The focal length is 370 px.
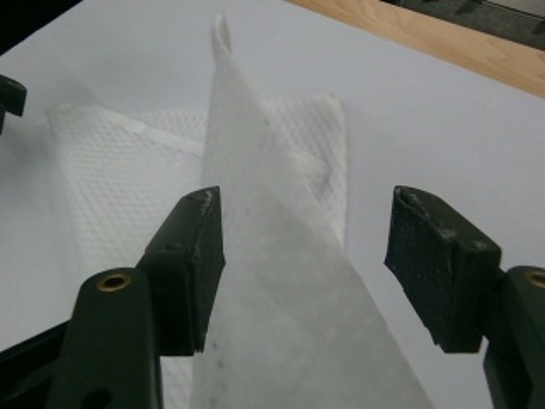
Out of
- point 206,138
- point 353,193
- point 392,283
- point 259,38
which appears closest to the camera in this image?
point 392,283

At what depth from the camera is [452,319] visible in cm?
7.0

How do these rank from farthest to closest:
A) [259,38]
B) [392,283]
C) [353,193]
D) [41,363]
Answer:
[259,38] > [353,193] > [392,283] > [41,363]

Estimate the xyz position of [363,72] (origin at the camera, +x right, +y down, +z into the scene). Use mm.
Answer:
(72, -104, 289)

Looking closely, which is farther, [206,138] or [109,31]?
[109,31]

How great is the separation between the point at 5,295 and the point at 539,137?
357 millimetres

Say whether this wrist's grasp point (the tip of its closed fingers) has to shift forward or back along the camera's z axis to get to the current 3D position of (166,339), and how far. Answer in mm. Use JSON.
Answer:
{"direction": "back", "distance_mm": 38}

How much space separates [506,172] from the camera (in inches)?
8.46

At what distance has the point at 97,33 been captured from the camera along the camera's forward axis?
0.425m

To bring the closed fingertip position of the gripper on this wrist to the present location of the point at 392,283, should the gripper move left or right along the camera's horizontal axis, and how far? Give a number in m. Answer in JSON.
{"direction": "right", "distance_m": 0.052}

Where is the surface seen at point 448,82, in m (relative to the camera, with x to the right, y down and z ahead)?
(0.128, -0.089, 0.263)

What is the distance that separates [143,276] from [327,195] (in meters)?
0.174

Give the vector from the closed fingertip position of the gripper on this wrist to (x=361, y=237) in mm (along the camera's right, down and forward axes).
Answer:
(40, 13, 103)

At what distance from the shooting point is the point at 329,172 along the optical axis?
0.243 metres

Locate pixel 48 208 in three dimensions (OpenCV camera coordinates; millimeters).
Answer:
(-170, 3, 286)

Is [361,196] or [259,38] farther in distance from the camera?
[259,38]

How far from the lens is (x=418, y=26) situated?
35.7 cm

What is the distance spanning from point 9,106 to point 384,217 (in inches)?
11.17

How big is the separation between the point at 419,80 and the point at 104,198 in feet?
0.820

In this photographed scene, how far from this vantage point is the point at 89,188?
288mm

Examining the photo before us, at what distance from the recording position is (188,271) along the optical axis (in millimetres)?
72

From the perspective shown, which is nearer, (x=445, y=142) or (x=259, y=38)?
(x=445, y=142)

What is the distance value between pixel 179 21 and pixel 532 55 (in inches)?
13.33

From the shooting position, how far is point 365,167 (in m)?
0.240

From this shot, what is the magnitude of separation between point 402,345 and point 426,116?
15.4 cm

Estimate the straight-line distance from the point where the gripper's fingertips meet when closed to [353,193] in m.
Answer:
0.127

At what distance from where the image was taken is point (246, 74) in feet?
1.059
